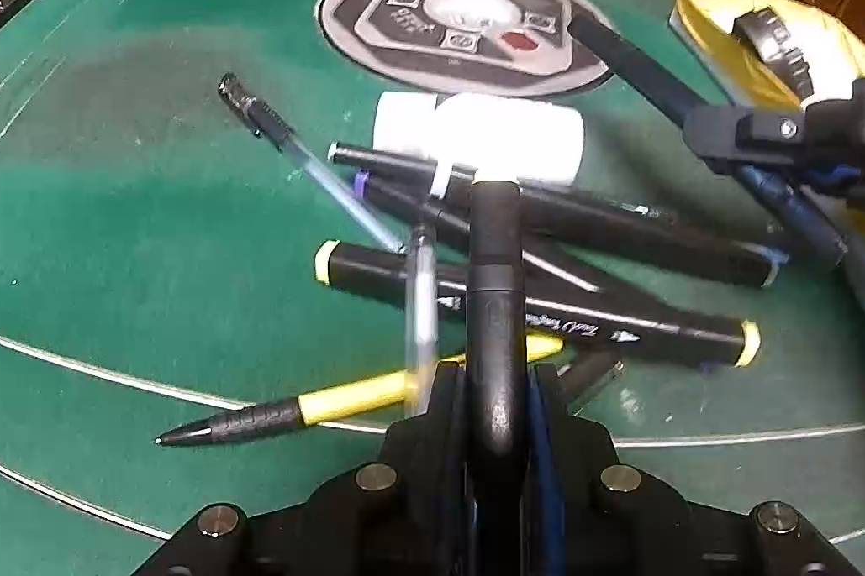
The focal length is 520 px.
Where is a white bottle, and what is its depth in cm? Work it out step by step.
Pixel: (524, 138)
Edge pixels: (375, 113), (583, 149)
Span in pixels = √((583 − 375)² + (149 − 113)²) = 211 px
Physical span ≈ 8.0 cm
Depth = focal length × physical span / span in pixels = 520 × 8.0 / 211 = 19.7 cm
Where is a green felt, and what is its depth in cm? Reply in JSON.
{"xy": [103, 217], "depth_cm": 16.8}
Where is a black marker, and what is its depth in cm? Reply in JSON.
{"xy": [589, 320], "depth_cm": 15.5}
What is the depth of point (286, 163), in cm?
20.2
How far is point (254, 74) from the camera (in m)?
0.237
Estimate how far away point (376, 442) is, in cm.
14.0
